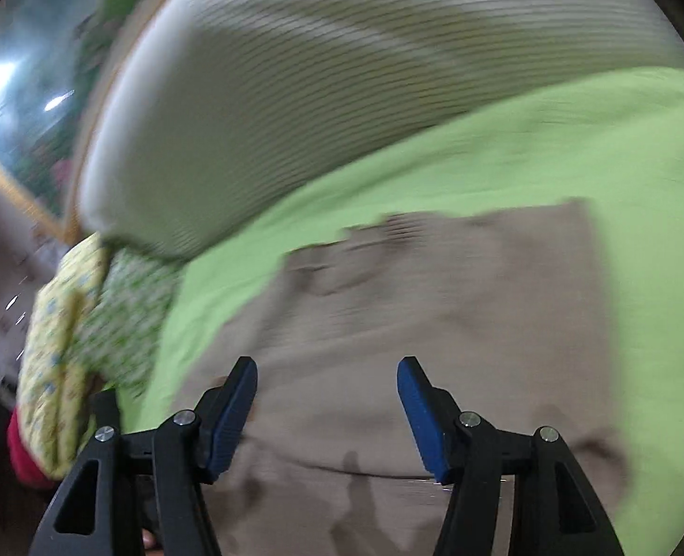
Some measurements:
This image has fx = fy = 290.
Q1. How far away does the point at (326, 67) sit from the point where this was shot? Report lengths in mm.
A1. 303 mm.

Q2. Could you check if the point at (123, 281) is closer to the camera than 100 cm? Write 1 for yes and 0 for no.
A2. 1

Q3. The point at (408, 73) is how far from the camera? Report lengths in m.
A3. 0.296 m.

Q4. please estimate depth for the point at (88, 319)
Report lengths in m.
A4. 0.492 m.

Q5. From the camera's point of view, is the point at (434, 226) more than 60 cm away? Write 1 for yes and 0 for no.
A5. 0

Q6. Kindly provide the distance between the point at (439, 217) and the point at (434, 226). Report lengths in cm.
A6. 1.4 cm.

